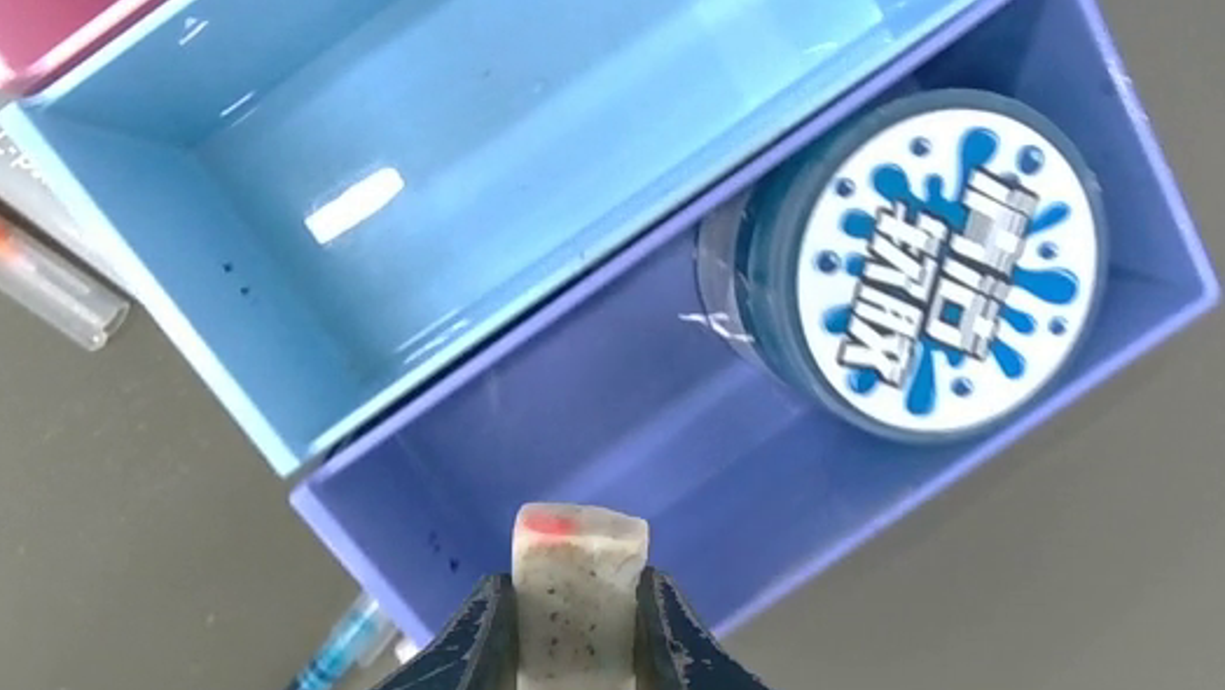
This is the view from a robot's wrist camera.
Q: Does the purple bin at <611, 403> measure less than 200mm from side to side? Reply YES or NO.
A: YES
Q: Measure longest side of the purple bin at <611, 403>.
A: 168mm
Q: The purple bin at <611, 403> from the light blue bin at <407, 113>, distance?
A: 87mm
